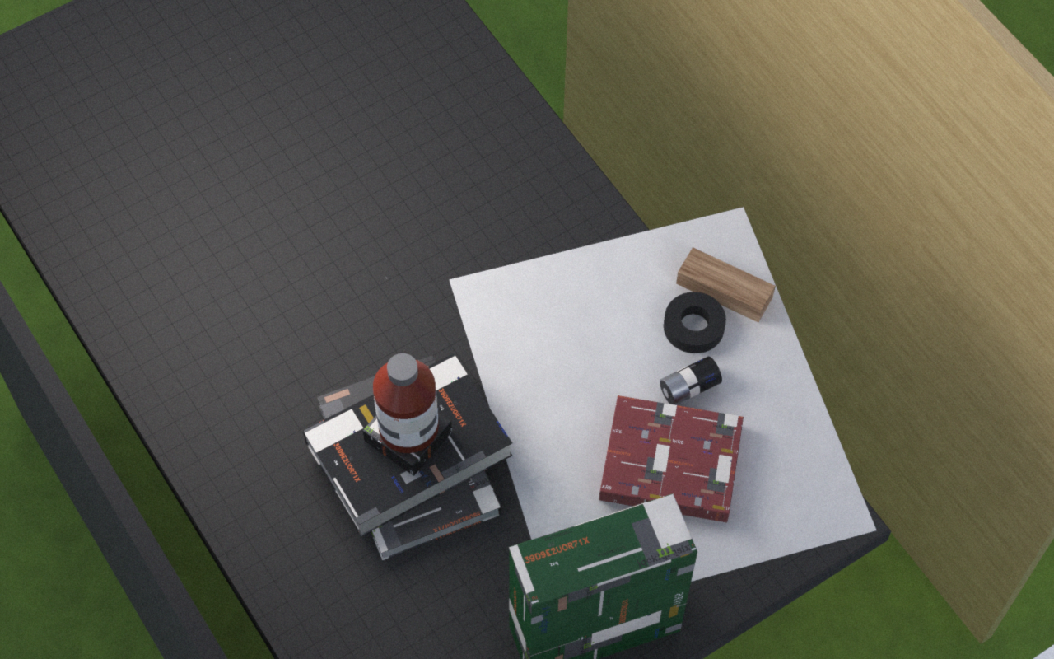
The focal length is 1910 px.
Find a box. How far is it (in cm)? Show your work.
Location: (672, 457)
Endpoints: (608, 447), (735, 469)
Size in pixels = √((735 − 608)² + (469 − 447)²) = 129 px
Real size ≈ 13.8 cm
Depth = focal length × real size / size in pixels = 1910 × 13.8 / 129 = 204.3 cm
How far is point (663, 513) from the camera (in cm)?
180.5
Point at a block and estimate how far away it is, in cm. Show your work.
Location: (725, 284)
Endpoints: (683, 264), (767, 304)
Size in pixels = √((767 − 683)² + (304 − 264)²) = 93 px
Real size ≈ 10.6 cm
Depth = focal length × real size / size in pixels = 1910 × 10.6 / 93 = 217.7 cm
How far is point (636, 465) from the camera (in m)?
2.04
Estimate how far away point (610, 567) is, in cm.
177.9
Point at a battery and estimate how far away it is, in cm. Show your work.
Location: (691, 380)
Endpoints: (663, 394), (718, 367)
Size in pixels = √((718 − 663)² + (394 − 367)²) = 61 px
Real size ≈ 6.7 cm
Depth = focal length × real size / size in pixels = 1910 × 6.7 / 61 = 209.8 cm
